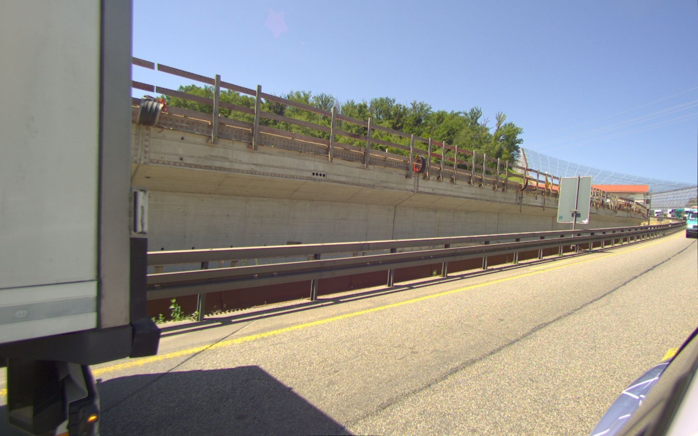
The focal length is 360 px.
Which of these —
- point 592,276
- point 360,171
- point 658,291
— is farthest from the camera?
point 360,171

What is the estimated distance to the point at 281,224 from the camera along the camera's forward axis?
11.8 m

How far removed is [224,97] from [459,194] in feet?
54.8

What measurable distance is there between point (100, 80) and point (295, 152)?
32.1 ft

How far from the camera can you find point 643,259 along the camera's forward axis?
41.6 ft

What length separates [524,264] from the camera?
11042 mm

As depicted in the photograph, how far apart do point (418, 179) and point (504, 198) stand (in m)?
7.84

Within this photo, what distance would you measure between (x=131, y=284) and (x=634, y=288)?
1057cm

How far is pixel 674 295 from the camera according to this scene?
6.93 metres

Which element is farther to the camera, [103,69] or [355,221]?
[355,221]

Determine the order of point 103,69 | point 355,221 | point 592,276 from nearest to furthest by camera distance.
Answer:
point 103,69 < point 592,276 < point 355,221

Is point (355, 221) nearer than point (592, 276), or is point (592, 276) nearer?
point (592, 276)

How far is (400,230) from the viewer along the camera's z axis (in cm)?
1577

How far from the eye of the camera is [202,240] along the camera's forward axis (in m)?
10.1

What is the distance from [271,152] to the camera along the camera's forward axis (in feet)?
33.7

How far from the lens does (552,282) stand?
8.11m

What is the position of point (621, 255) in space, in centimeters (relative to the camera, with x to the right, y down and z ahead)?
(1050, 154, 1368)

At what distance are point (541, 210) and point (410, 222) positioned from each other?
14438 mm

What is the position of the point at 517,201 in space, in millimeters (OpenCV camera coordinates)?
(10312, -711, 21433)

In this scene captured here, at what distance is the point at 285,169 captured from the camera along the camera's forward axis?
10.6m

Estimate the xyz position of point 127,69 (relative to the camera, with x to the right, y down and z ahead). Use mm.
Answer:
(-715, -458, 1191)

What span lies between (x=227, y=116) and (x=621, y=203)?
53.8 metres

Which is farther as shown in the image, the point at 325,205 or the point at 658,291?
the point at 325,205
